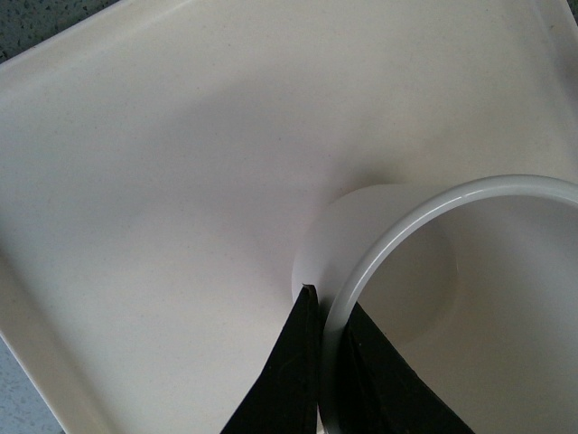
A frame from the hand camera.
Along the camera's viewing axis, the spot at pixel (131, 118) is 16.9 centimetres out.
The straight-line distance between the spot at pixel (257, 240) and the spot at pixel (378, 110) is 8.7 centimetres.
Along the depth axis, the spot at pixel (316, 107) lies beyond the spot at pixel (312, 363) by 10.5 centimetres.
